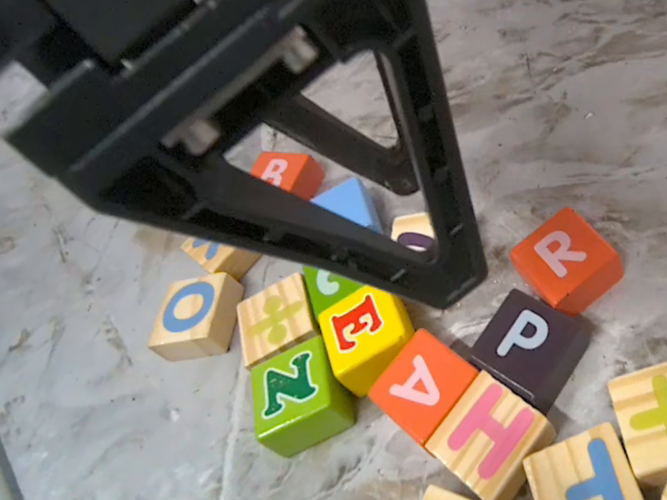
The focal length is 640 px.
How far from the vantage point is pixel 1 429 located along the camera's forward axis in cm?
33.4

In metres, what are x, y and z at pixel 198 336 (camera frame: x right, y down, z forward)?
(-0.050, 0.032, 0.284)

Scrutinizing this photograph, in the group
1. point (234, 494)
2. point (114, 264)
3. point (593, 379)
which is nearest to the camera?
point (593, 379)

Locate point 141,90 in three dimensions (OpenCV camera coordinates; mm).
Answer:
(-27, -23, 107)

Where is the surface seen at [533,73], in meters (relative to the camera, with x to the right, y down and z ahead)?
(0.096, -0.080, 0.294)

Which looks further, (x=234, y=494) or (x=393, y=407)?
(x=234, y=494)

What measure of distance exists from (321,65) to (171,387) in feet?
0.688

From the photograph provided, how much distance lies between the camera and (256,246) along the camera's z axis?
5.17 inches

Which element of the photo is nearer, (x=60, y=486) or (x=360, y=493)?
(x=360, y=493)

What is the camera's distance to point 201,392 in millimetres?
287

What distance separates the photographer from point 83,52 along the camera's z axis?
0.352ft

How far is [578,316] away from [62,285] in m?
0.268

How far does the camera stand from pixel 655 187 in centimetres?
22.7

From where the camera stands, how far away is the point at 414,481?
0.217 metres

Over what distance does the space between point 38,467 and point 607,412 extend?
0.778 feet

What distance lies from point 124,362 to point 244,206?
0.699 ft

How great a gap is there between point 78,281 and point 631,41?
11.71 inches

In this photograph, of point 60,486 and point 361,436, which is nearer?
point 361,436

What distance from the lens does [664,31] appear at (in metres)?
0.268

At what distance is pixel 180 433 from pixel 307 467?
0.206ft

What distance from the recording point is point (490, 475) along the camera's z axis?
189mm

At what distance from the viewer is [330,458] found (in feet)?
0.783

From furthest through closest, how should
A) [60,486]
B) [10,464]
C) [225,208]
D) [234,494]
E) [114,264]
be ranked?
1. [114,264]
2. [10,464]
3. [60,486]
4. [234,494]
5. [225,208]
